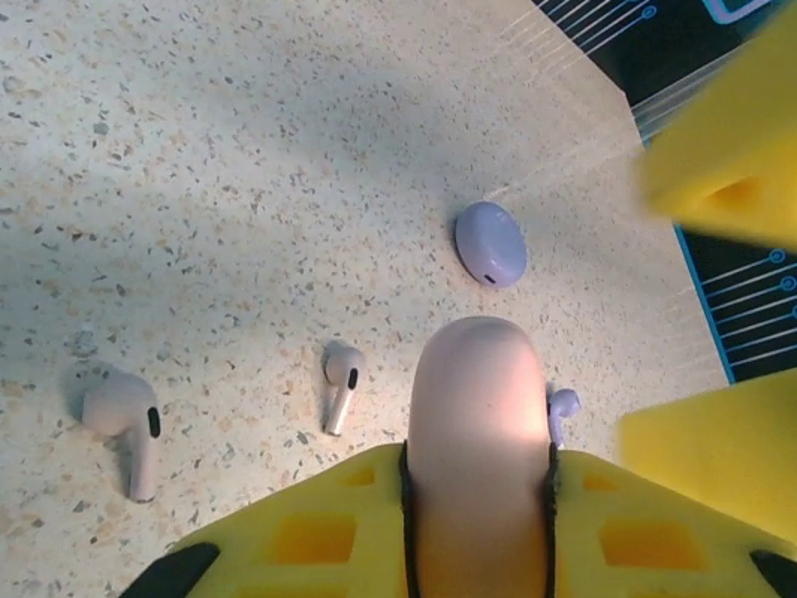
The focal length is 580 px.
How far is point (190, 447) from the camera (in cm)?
16.6
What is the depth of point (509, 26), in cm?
52.9
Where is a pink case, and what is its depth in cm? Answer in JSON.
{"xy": [474, 437], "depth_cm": 7.5}
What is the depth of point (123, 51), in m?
0.20
